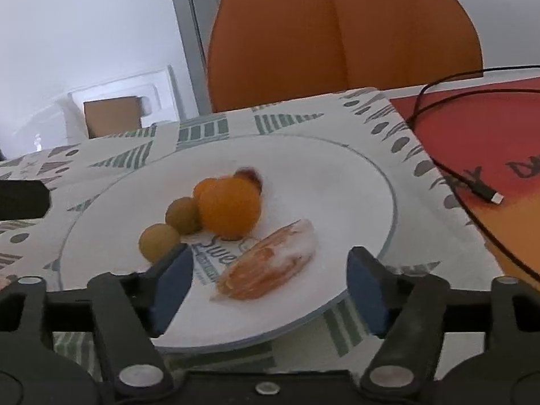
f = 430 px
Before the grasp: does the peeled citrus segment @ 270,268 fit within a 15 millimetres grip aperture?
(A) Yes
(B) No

B

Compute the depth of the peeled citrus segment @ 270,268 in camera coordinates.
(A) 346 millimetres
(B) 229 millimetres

B

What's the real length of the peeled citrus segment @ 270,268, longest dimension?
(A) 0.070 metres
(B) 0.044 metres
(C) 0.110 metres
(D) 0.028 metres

A

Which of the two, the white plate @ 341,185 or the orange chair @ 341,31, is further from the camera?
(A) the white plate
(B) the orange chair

B

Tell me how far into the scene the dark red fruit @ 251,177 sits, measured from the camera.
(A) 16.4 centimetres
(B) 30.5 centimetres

B

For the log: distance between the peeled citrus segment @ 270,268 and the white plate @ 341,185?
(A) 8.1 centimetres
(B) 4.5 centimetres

A

